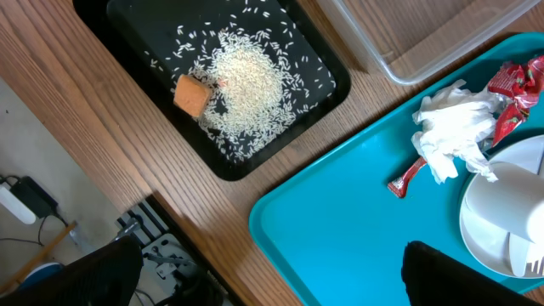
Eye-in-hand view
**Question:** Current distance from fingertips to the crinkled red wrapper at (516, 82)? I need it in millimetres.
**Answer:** Approximately 307 millimetres.

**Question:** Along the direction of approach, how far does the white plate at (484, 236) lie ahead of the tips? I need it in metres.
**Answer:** Approximately 0.201 metres.

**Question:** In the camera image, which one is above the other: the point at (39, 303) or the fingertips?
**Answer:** The fingertips.

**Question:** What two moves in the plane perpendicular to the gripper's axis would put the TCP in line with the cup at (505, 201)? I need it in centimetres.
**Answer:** Right: 24.7 centimetres, down: 10.0 centimetres.

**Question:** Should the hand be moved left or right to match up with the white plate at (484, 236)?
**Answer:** Right.

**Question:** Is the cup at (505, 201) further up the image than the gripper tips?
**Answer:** Yes.

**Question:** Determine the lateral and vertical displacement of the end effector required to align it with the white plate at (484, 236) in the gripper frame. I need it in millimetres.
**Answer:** Right: 275 millimetres, down: 180 millimetres.

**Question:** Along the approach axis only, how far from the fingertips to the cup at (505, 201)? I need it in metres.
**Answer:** Approximately 0.168 metres.

